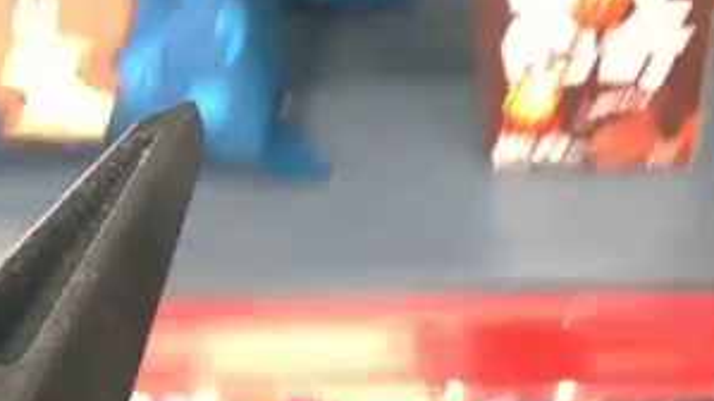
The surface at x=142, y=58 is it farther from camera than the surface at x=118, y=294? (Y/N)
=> Y
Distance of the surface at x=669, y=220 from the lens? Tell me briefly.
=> About 31.0 centimeters from the camera.
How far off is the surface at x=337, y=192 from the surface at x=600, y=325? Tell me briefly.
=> 12.9 centimeters
